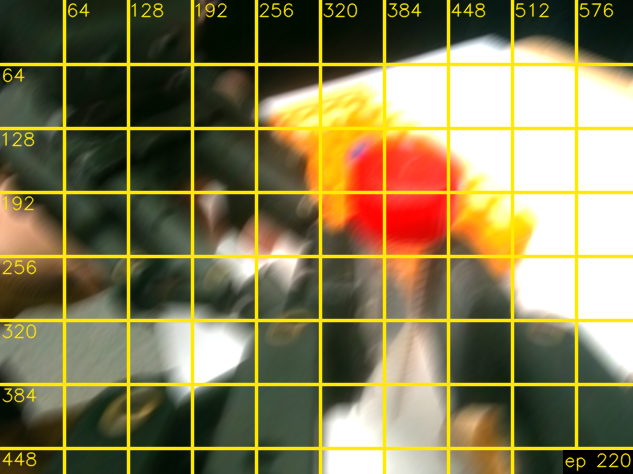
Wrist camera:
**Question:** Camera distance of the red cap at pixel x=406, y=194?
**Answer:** 6.4cm

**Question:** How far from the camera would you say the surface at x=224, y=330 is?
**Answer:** 29.6cm

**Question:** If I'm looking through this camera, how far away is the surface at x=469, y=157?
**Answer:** 40.0cm

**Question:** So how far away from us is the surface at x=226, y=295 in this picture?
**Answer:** 11.7cm

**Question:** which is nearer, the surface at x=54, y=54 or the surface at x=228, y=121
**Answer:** The surface at x=54, y=54

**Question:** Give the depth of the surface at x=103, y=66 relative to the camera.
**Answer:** 12.8cm

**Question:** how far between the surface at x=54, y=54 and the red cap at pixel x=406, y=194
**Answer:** 10.4cm

